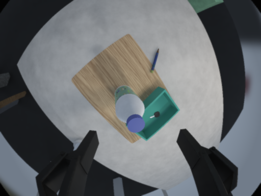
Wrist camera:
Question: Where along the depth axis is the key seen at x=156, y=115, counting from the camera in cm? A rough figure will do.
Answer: 39 cm, roughly.

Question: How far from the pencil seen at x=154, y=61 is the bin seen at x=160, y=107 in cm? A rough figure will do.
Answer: About 19 cm, straight-line.

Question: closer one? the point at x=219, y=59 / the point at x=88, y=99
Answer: Going with the point at x=88, y=99.

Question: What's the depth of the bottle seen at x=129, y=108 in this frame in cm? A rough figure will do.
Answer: 18 cm from the camera.

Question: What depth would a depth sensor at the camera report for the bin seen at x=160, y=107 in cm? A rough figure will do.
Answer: Close to 39 cm.

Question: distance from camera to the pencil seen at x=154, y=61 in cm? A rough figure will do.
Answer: It's about 32 cm away.

